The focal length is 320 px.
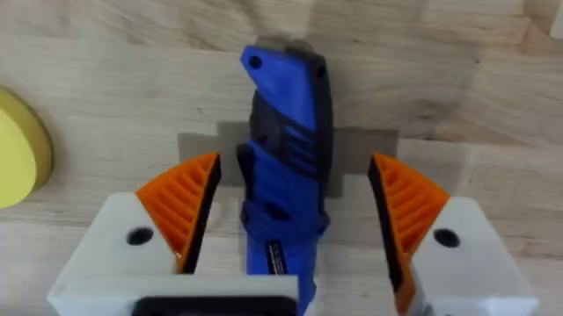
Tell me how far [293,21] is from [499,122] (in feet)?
0.491

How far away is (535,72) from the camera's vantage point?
0.200 meters

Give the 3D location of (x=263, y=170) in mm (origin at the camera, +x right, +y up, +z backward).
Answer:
(-13, -10, -187)

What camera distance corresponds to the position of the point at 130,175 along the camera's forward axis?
22.7 cm

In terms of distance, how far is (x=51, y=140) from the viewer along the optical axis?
0.708 ft

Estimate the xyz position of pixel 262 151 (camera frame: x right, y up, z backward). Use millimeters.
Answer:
(-13, 1, -184)

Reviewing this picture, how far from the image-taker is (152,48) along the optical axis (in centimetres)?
19.4

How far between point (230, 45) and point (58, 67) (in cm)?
10.8

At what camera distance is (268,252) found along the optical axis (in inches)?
7.88

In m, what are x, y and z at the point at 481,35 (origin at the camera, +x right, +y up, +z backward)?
(0.117, 0.070, -0.192)

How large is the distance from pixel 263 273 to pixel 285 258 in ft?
0.074

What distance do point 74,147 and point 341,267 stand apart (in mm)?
215

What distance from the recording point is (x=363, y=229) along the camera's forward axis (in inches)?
9.61

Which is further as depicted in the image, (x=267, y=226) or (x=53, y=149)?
(x=53, y=149)

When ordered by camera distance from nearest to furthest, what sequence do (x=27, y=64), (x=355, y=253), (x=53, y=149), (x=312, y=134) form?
(x=312, y=134) < (x=27, y=64) < (x=53, y=149) < (x=355, y=253)

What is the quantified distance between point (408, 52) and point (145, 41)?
0.521ft

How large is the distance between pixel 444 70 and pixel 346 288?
0.603 ft

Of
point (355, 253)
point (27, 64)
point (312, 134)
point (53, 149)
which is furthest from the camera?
point (355, 253)

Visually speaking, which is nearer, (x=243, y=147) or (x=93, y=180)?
(x=243, y=147)

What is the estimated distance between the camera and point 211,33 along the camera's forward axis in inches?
7.52

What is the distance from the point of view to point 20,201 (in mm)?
218

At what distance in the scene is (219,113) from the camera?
21.0 centimetres
